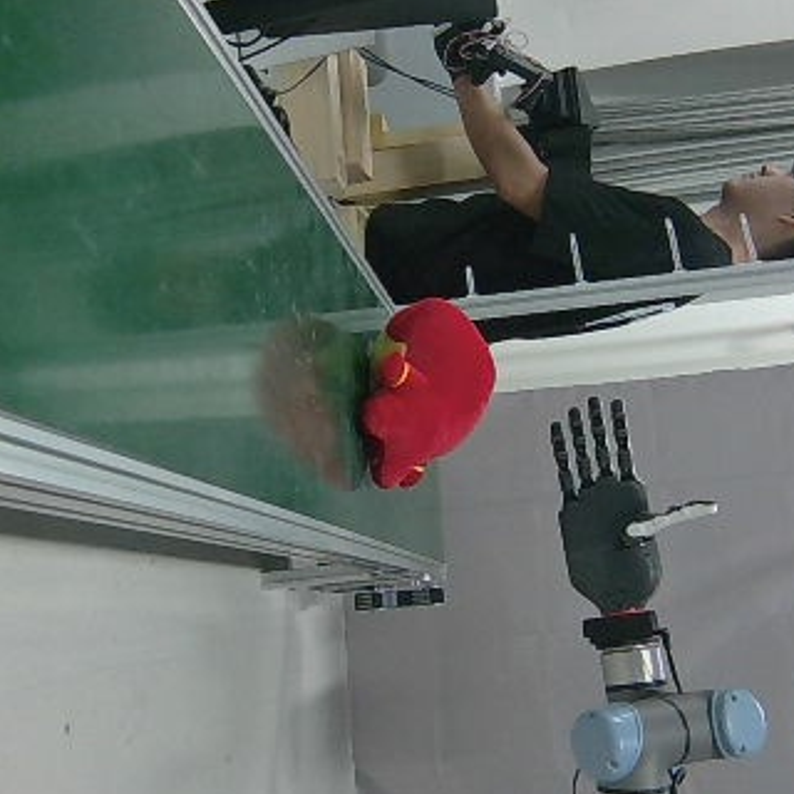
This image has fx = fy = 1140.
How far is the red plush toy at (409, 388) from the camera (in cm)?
105.7
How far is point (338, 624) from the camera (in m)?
1.737
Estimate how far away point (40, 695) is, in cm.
79.3
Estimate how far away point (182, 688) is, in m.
1.065
